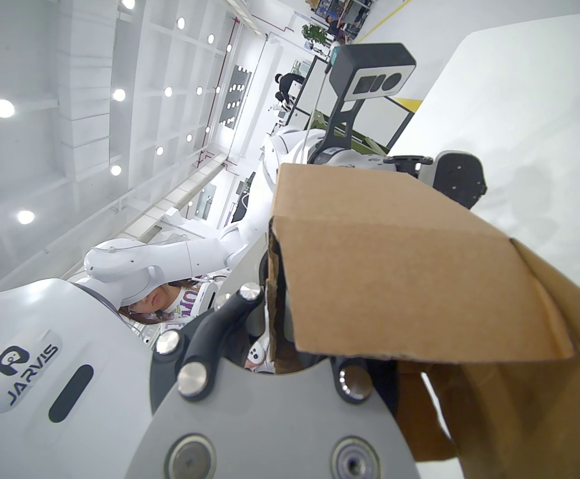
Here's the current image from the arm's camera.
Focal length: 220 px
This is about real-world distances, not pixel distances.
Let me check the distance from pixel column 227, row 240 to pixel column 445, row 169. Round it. 43 centimetres.
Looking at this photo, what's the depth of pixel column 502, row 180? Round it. 24 centimetres.
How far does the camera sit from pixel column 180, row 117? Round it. 541 centimetres.
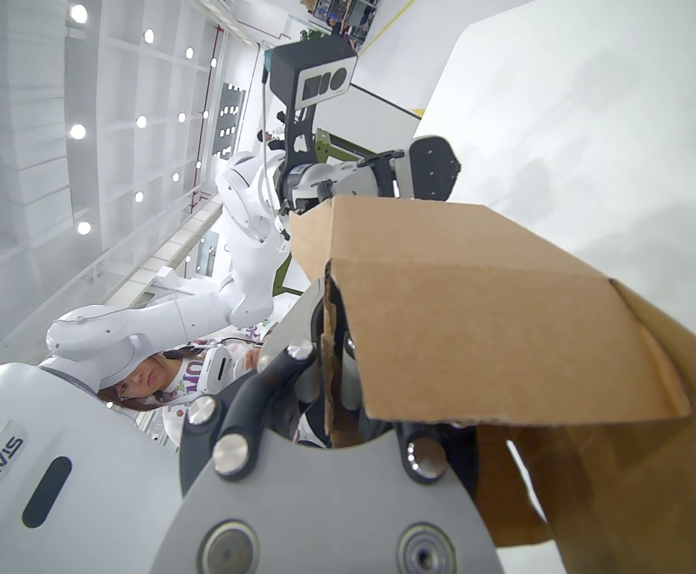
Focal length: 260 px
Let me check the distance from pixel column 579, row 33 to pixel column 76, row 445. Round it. 70 centimetres.
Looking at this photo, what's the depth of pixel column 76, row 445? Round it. 27 centimetres.
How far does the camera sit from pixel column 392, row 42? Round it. 257 centimetres.
